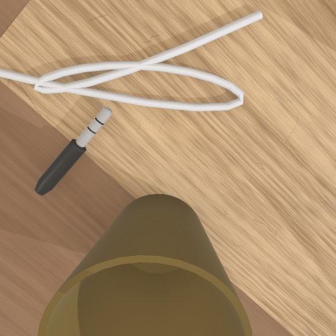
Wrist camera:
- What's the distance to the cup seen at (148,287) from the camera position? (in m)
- Somewhere near 0.227 meters.
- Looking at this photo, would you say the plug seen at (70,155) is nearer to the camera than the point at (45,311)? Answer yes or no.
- No.
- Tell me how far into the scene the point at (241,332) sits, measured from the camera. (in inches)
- I'd say 5.6 inches.
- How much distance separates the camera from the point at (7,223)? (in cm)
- Maybe 23.7 centimeters.
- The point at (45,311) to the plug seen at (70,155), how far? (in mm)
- They're about 100 millimeters apart.
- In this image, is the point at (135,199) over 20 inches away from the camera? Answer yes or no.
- No.
